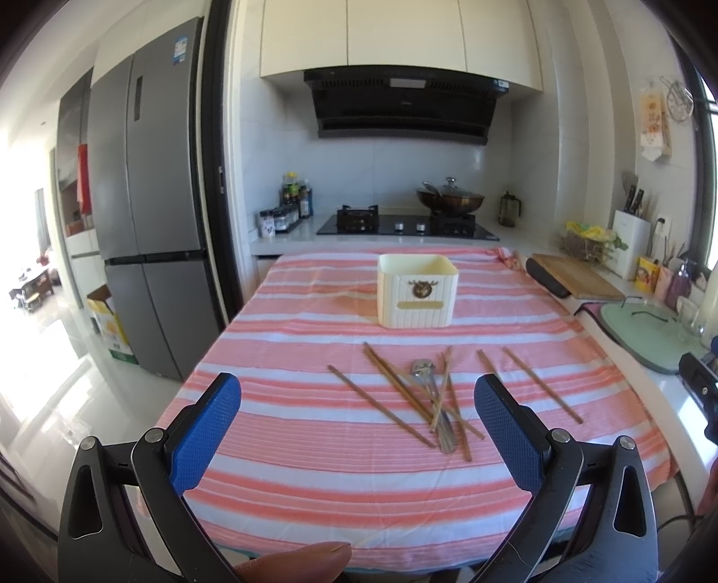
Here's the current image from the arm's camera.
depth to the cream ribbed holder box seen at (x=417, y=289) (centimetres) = 54.3
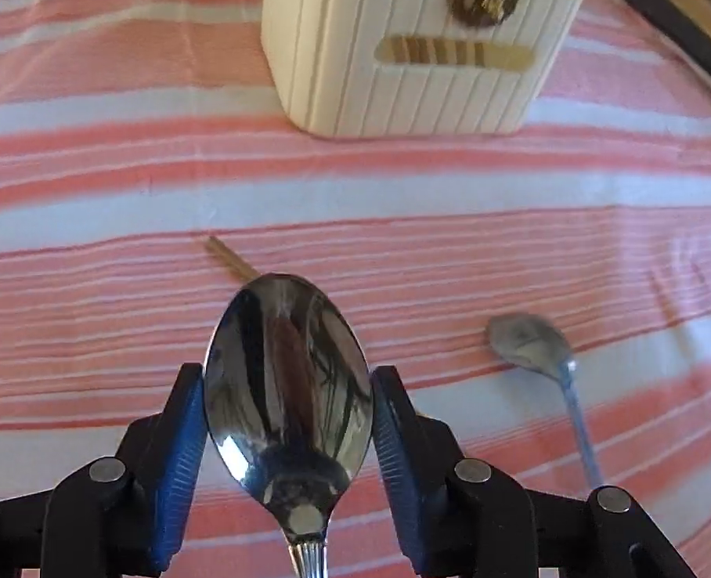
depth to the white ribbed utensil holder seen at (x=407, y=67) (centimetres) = 22.3
